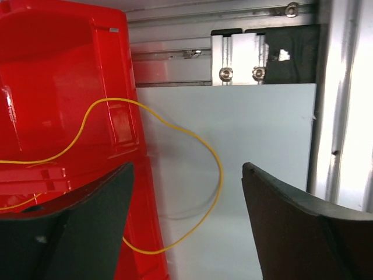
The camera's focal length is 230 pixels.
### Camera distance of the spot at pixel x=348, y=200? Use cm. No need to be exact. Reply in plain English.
About 19cm.

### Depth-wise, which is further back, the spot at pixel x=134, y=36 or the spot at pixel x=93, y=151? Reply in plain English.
The spot at pixel x=134, y=36 lies farther out.

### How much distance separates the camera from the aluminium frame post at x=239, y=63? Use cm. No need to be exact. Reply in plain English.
Depth: 21cm.

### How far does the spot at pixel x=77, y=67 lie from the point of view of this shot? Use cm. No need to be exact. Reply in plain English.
22cm or so.

